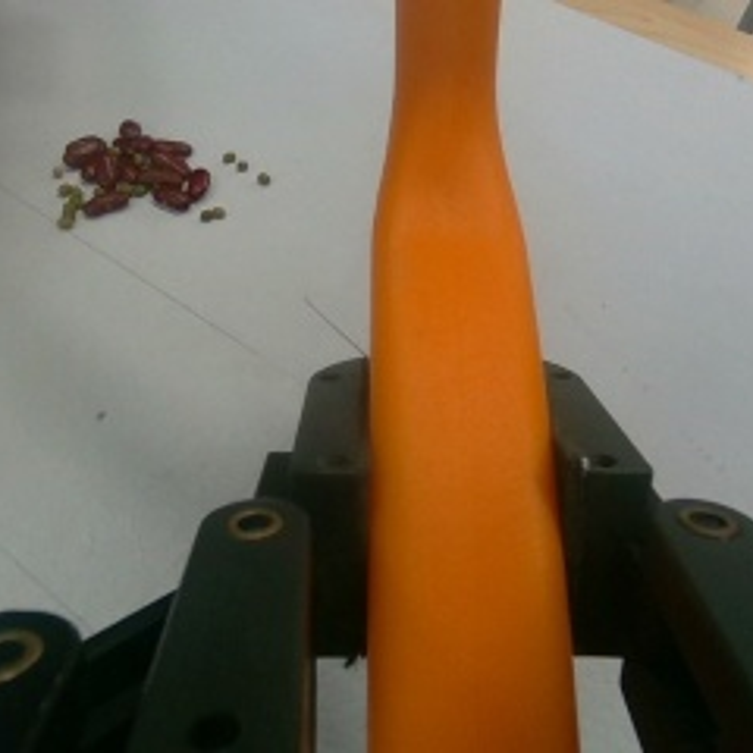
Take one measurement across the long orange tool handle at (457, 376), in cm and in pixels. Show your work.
Actual span ≈ 2.3 cm
Edge pixels: (372, 380), (541, 374)
Apparent span = √((541 - 372)² + (380 - 374)²) = 169 px
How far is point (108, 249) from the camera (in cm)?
24.8
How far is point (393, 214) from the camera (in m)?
0.113
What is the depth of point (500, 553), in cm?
7.7
